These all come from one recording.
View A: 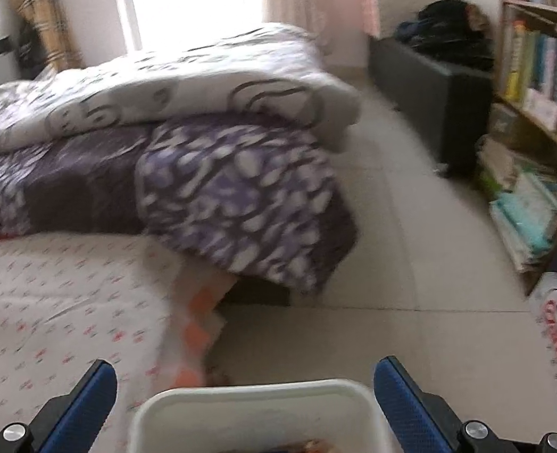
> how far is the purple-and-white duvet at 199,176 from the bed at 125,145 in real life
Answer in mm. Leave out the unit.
176
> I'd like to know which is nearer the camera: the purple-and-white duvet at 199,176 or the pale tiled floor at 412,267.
purple-and-white duvet
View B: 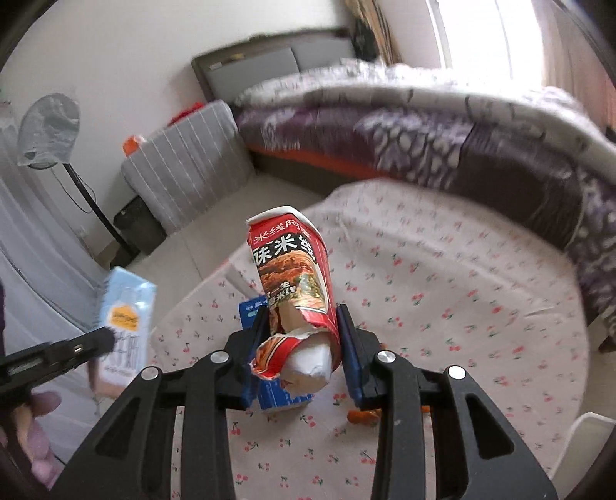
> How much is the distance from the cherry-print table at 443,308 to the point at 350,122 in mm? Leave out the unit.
545
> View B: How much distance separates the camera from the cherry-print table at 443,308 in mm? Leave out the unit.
247
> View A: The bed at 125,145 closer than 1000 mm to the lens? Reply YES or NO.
YES
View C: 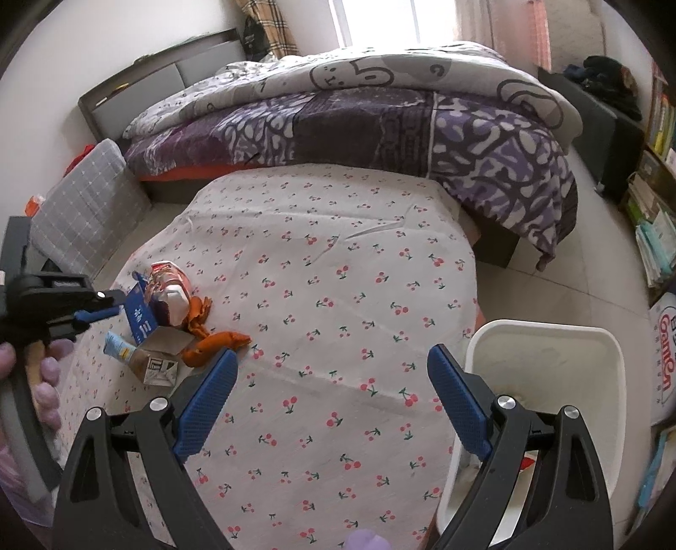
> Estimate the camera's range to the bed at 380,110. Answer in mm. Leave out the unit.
380
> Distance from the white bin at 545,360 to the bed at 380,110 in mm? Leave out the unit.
457
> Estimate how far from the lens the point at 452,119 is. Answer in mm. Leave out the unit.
330
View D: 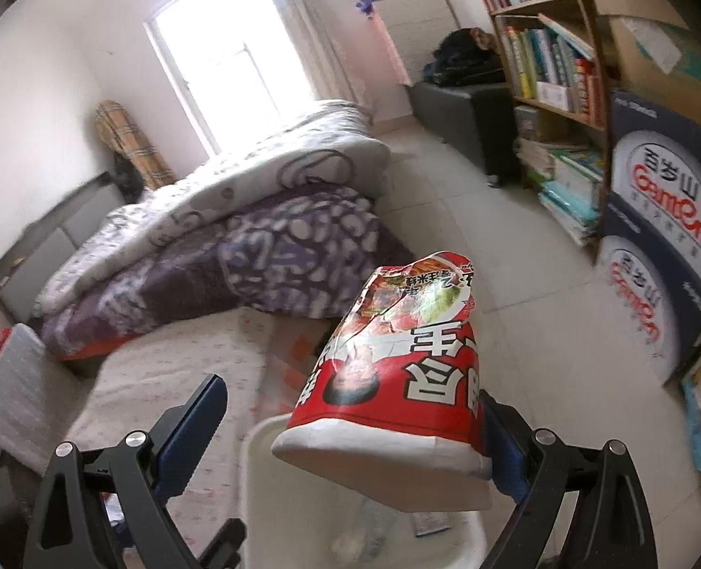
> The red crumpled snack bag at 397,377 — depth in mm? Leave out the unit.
83
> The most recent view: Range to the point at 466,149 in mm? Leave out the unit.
1115
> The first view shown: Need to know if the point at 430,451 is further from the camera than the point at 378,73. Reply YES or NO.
NO
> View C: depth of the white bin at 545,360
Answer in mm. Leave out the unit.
228
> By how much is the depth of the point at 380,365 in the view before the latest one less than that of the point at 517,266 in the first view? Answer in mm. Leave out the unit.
438
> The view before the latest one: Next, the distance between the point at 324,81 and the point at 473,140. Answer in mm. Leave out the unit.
392
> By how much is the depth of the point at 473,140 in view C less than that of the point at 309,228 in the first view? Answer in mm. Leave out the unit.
146
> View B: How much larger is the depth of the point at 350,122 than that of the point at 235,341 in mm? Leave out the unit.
492
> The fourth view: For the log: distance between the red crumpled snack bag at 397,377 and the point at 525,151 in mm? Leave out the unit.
1040
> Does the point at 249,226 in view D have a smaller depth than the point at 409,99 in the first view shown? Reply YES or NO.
YES
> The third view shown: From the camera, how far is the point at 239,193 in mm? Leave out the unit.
446
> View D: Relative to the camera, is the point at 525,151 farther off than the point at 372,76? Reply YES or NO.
NO
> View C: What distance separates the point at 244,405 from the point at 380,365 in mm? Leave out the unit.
138
